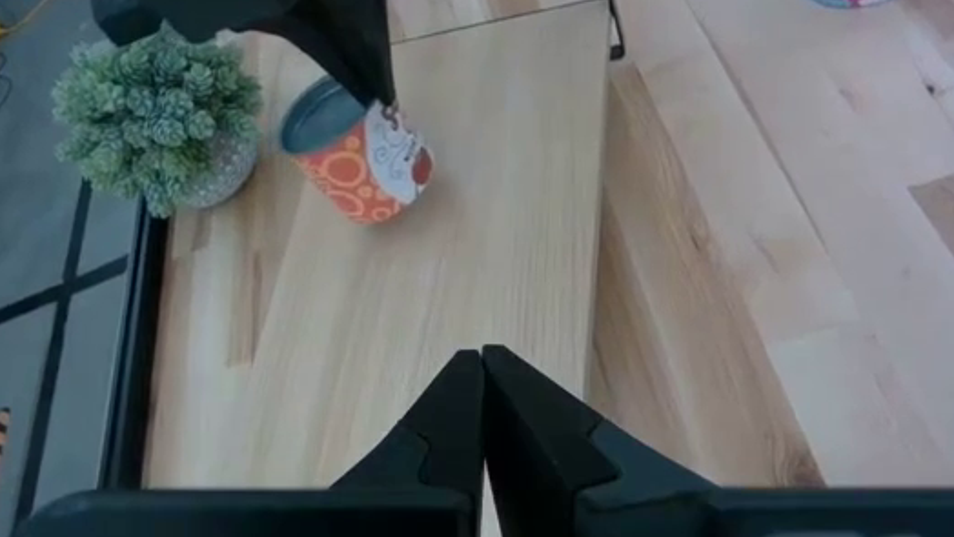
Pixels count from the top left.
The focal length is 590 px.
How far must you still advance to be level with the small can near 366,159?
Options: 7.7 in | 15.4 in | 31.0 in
7.7 in
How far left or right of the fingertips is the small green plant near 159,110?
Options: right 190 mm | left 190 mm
left 190 mm
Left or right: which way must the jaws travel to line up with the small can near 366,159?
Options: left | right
left
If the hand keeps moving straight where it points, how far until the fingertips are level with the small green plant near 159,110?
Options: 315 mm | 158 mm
315 mm
